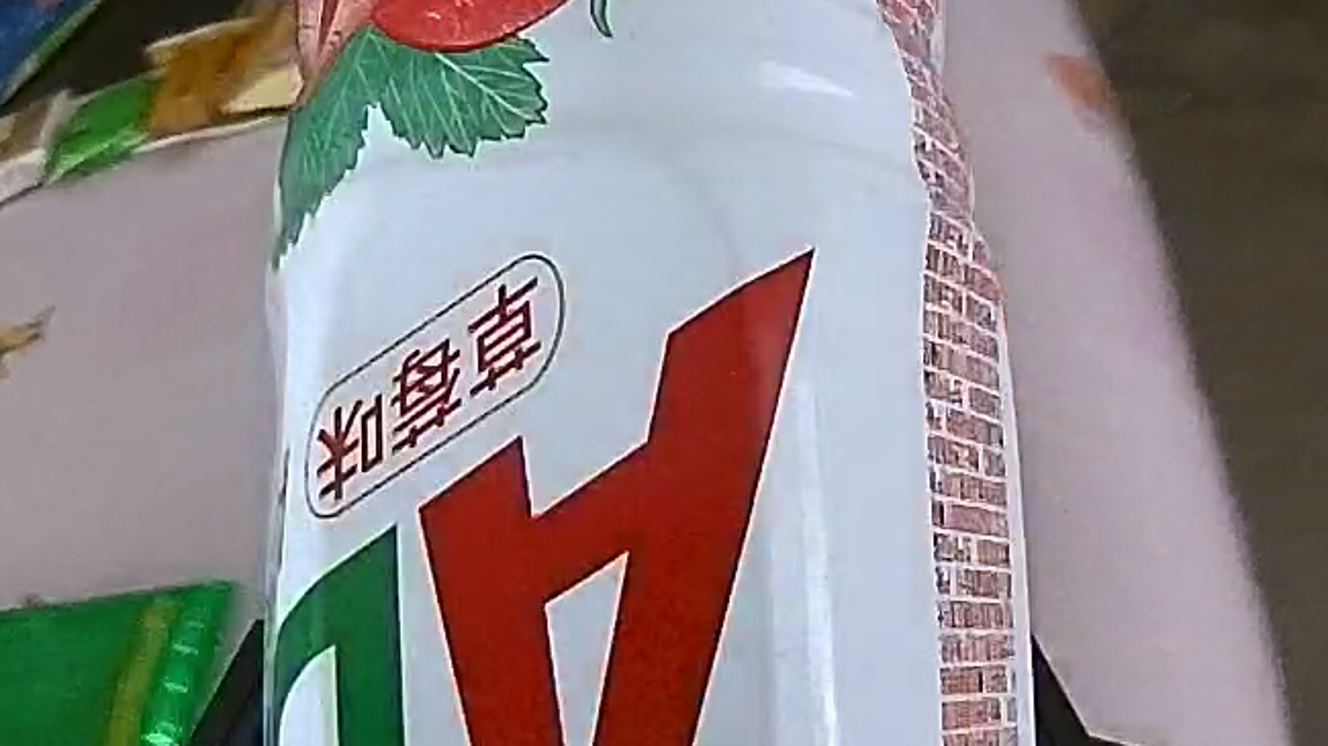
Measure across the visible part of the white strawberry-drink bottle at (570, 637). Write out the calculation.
Actual size ≈ 5.6 cm
Endpoints: (266, 637), (1030, 637)
Apparent size = 1030 − 266 = 764 px
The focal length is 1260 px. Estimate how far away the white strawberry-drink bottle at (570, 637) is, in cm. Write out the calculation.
Distance from the camera = focal length × actual size ÷ apparent size = 1260 × 5.6 ÷ 764 = 9.2 cm
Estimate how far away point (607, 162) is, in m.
0.088
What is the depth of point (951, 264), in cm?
9.6
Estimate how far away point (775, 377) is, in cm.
8.3
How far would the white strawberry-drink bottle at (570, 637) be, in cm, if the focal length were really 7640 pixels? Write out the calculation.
Distance from the camera = focal length × actual size ÷ apparent size = 7640 × 5.6 ÷ 764 = 56.0 cm
